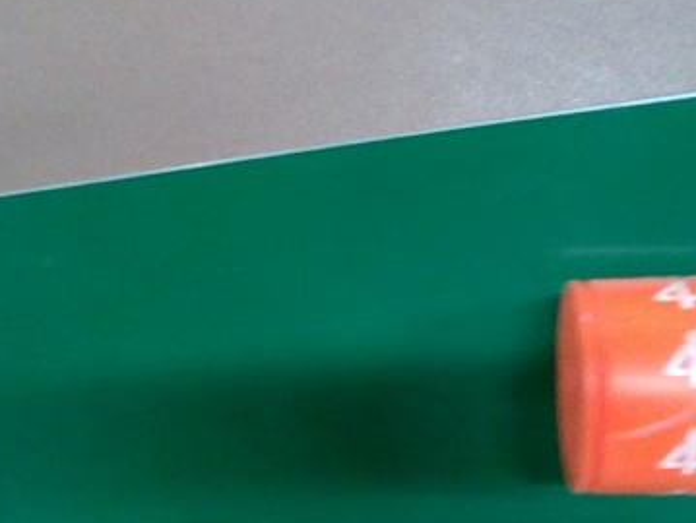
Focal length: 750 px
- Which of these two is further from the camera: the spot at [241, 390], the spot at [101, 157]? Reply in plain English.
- I'd go with the spot at [101, 157].
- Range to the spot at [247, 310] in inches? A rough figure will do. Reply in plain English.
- Maybe 7 inches.
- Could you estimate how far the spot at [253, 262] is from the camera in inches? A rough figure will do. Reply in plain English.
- I'd say 7 inches.
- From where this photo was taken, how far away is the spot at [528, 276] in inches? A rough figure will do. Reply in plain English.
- That's 7 inches.
